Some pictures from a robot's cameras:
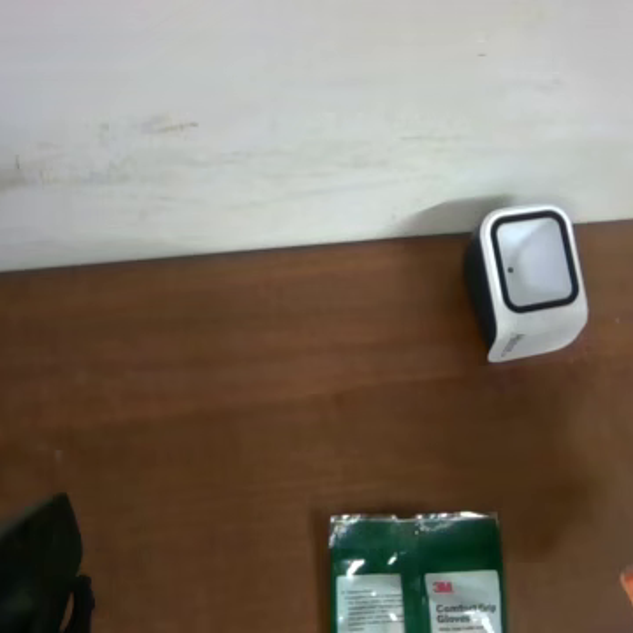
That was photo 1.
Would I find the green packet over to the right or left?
right
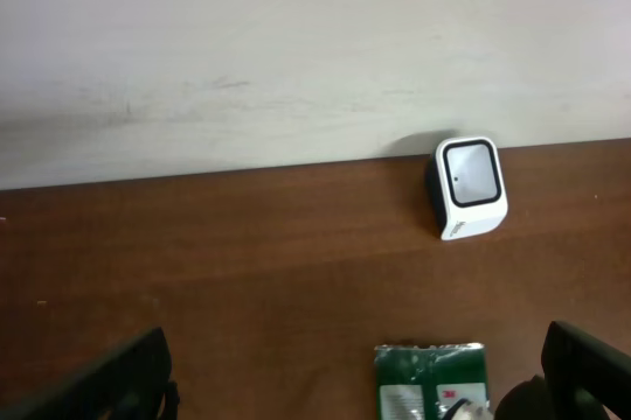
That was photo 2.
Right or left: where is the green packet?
right
